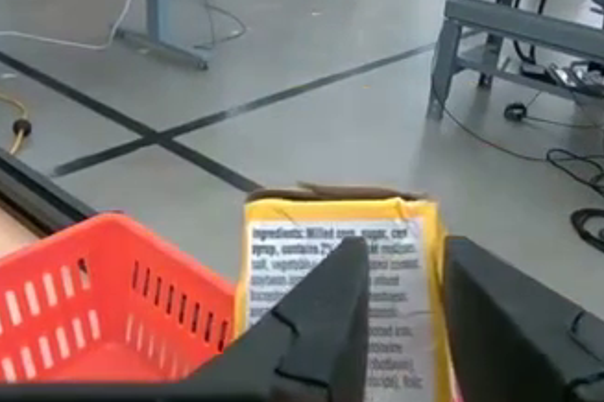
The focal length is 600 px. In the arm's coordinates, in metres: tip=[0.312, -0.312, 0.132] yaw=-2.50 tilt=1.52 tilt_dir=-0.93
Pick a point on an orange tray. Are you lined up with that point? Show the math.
Orange tray: pixel (96, 308)
Spot straight below the gripper: (402, 260)
Gap right in the image ≈ -0.101 m
Gap up in the image ≈ 0.102 m (measured parallel to the ground, though from here the point appears below the landing spot)
Image right, in the arm's axes = (cos(yaw), sin(yaw)) = (cos(-2.50), sin(-2.50)) = (-0.801, -0.598)
Image up, in the arm's axes = (-sin(yaw), cos(yaw)) = (0.598, -0.801)
Move = gap right × image right + gap up × image up = -0.101 × (-0.801, -0.598) + 0.102 × (0.598, -0.801) = (0.142, -0.021) m
Target = tip + move = (0.312, -0.312) + (0.142, -0.021) = (0.454, -0.333) m
Length of the move = √(0.142² + (-0.021)²) = 0.144 m
Lined up (within 0.02 m)? 0.144 ≥ 0.02, so no
